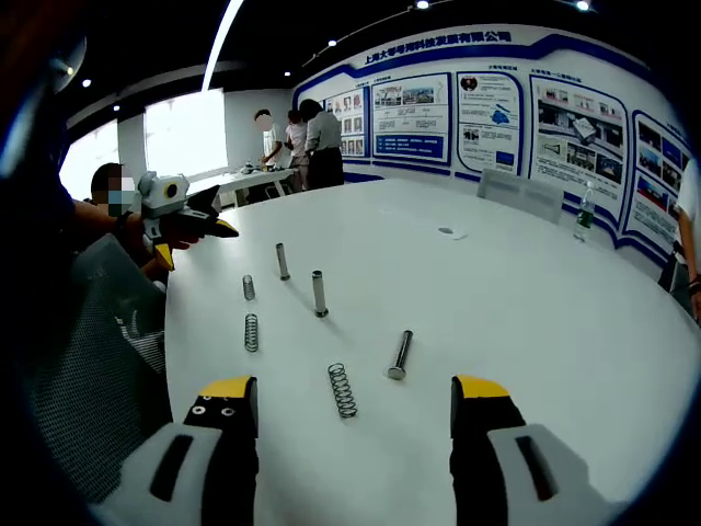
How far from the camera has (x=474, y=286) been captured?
1.052 feet

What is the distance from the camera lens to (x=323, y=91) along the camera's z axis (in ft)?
10.026

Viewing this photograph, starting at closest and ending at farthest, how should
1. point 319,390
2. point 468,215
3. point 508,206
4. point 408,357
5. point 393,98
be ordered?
point 319,390 < point 408,357 < point 468,215 < point 508,206 < point 393,98

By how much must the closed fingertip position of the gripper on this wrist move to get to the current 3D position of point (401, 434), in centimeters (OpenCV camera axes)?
(3.3, 6.8, 2.2)

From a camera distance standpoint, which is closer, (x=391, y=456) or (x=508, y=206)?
(x=391, y=456)

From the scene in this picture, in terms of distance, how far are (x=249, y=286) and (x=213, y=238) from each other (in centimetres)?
33.8

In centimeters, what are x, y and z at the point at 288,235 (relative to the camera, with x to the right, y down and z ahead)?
(-15.2, -8.3, 51.3)

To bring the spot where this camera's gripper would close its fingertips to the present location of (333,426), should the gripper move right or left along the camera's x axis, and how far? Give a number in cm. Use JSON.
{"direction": "left", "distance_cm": 2.1}

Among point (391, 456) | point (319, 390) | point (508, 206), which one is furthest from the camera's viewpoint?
point (508, 206)

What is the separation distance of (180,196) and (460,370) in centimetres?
44.5

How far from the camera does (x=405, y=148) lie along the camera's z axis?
7.771 ft

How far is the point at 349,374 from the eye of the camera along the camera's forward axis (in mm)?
203

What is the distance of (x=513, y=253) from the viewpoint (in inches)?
16.59

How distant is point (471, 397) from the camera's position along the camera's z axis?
0.070 meters

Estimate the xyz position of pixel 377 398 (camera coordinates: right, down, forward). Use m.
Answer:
(0.020, 0.111, 0.180)

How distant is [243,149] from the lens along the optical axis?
3725 millimetres

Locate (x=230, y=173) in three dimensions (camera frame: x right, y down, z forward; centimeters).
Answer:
(-199.6, -156.7, 310.8)

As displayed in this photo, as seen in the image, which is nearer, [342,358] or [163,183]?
[342,358]

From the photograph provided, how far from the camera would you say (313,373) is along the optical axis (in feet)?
0.670

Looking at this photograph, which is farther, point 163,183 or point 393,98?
point 393,98

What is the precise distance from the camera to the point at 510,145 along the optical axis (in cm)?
144.0

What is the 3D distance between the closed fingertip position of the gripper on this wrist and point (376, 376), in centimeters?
8.5

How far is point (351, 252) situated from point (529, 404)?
0.367 meters

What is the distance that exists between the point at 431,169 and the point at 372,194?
175.1cm

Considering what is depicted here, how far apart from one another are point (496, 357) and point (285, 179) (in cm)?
254.5

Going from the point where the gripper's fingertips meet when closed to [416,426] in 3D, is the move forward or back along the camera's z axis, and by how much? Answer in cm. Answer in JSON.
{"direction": "forward", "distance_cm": 2.7}

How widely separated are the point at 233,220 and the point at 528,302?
78.0cm
